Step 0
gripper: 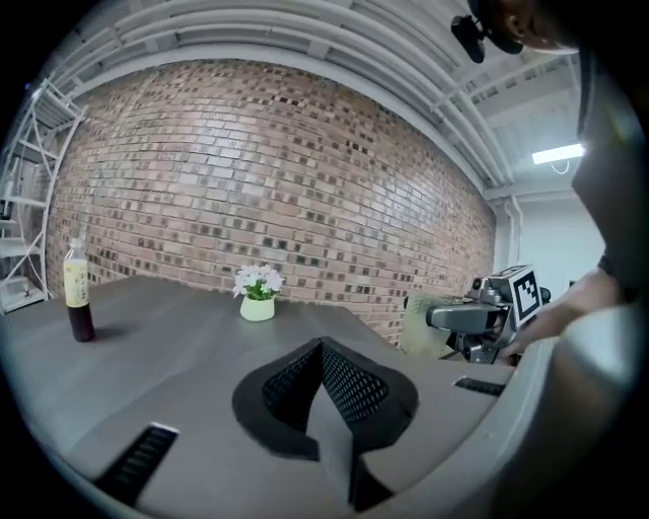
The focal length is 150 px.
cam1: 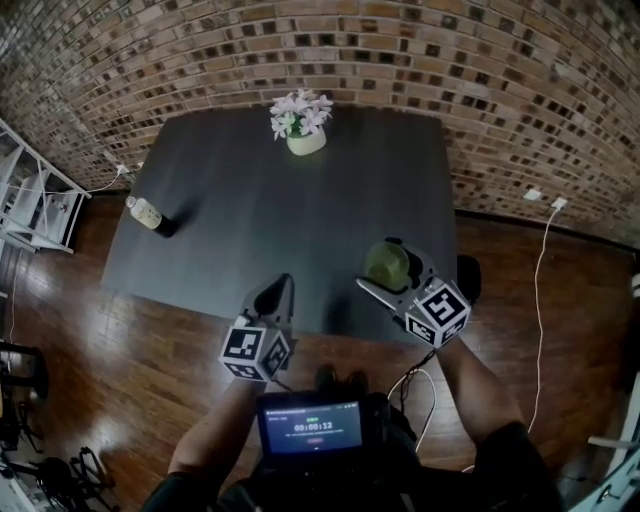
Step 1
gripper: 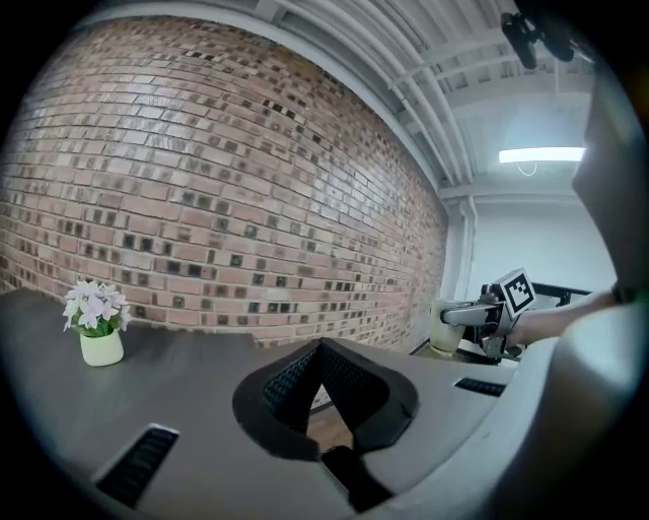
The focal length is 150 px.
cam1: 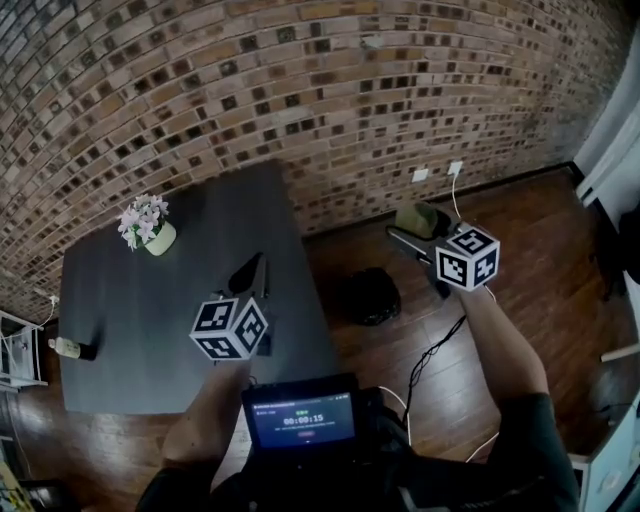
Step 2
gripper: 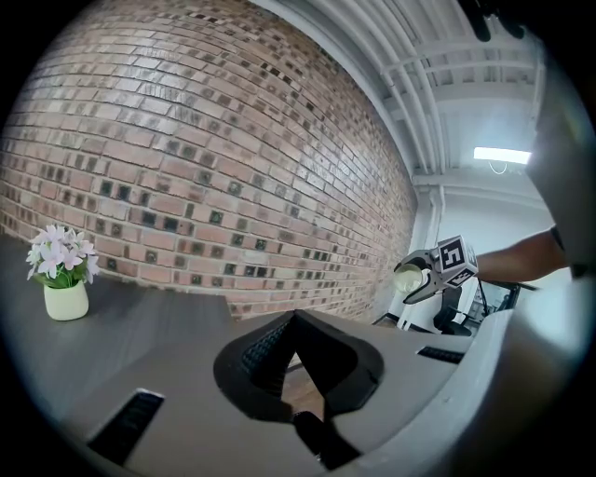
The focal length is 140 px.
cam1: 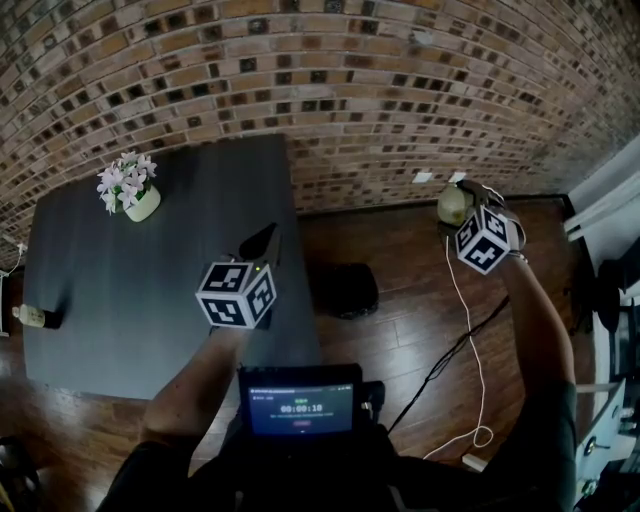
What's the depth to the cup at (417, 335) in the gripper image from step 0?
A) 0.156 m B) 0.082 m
A) 0.156 m
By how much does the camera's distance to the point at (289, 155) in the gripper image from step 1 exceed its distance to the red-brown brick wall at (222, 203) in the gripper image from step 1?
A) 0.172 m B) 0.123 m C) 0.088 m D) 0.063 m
B) 0.123 m
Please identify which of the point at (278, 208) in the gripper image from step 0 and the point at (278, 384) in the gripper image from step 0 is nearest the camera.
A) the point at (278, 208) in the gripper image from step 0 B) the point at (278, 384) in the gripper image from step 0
B) the point at (278, 384) in the gripper image from step 0
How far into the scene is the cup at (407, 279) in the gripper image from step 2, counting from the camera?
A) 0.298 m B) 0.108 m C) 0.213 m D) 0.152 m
A) 0.298 m
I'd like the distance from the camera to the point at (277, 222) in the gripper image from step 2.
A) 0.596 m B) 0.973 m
A) 0.596 m
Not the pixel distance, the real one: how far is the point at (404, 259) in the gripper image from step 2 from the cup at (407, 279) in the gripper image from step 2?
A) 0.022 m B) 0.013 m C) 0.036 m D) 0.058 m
D) 0.058 m
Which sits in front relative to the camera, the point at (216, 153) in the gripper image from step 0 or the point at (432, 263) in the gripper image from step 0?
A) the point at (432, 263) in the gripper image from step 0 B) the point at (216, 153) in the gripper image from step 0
B) the point at (216, 153) in the gripper image from step 0
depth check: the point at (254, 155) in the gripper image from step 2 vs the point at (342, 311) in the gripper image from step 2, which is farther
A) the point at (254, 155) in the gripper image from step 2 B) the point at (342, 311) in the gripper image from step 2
B) the point at (342, 311) in the gripper image from step 2
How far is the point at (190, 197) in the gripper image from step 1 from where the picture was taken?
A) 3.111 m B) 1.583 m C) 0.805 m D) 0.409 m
D) 0.409 m
